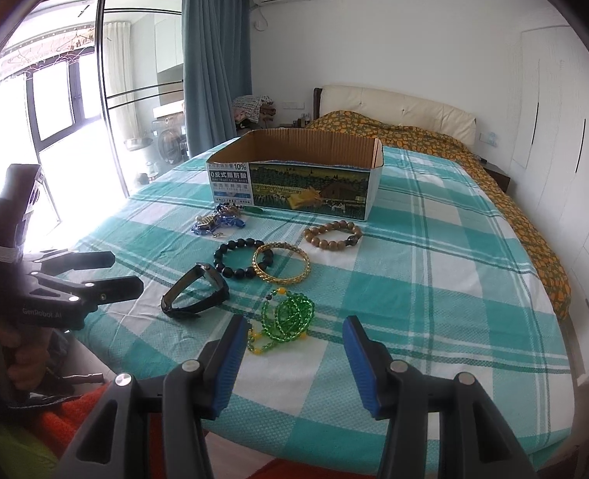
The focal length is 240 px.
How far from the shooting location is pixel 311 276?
26.7 cm

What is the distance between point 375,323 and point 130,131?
3.510 m

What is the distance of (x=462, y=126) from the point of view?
5.836 ft

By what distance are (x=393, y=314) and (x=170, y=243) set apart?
1.037 ft

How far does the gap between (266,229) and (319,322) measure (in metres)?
0.173

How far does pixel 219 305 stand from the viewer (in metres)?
0.234

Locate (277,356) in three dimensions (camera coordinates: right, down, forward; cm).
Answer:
(-1.5, 10.0, 18.7)

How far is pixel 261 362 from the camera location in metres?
0.181

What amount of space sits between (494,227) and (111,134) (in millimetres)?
2006

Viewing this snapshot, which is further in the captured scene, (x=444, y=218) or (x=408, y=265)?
(x=444, y=218)

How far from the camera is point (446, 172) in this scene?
1.923 ft

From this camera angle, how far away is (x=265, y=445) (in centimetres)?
12.5

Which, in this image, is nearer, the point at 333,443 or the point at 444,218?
the point at 333,443

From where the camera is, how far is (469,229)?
34.2cm

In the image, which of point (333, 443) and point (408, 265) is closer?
point (333, 443)

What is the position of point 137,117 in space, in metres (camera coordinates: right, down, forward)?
(-2.120, -1.710, 2.415)

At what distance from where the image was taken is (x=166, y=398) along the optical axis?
5.2 cm
